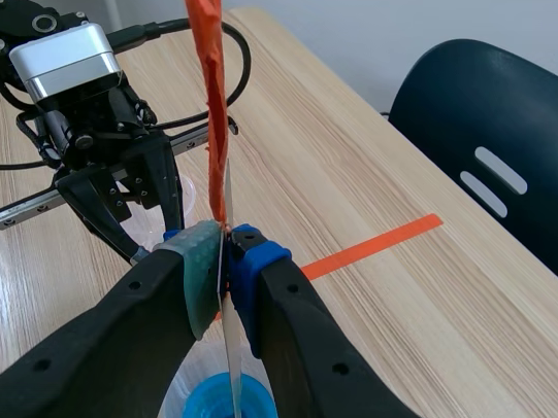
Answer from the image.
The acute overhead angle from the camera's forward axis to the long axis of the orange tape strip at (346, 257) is 62°.
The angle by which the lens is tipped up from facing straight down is 41°.
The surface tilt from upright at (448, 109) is 25°.
